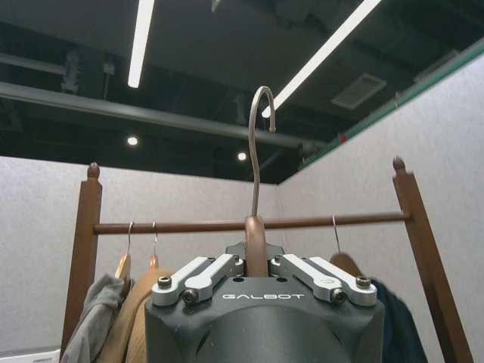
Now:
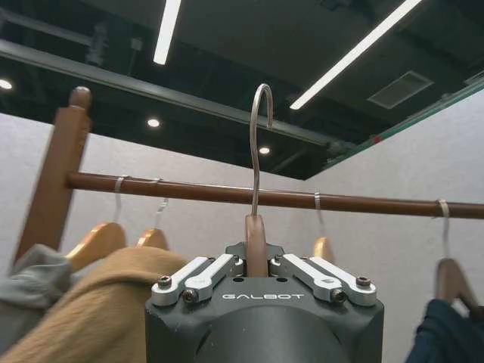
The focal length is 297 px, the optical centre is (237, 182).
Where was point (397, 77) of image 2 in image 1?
[355, 80]
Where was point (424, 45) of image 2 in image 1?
[374, 51]
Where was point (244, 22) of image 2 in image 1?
[209, 43]
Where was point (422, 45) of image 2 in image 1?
[372, 52]
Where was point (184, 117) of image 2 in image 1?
[162, 132]
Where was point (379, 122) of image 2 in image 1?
[345, 121]
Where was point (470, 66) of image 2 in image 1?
[417, 66]
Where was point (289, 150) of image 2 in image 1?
[265, 153]
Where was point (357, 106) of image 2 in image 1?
[323, 108]
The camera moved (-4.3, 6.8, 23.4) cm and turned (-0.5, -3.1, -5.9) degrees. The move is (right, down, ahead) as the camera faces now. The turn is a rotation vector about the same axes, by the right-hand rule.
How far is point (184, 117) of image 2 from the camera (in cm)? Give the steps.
Match in image 1: (162, 132)
Lens distortion: small
With the camera's turn undone = (162, 132) rotated by (0.5, 3.1, 5.9) degrees = (184, 123)
Parallax in y = 123 - 117 = 6 px, too small to triangulate
Depth ~ 507.0 cm
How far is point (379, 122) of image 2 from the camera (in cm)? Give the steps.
Match in image 1: (345, 121)
Lens distortion: small
With the camera's turn undone = (345, 121) rotated by (0.5, 3.1, 5.9) degrees = (370, 129)
Parallax in x = 370 - 379 = -9 px, too small to triangulate
Depth ~ 475.6 cm
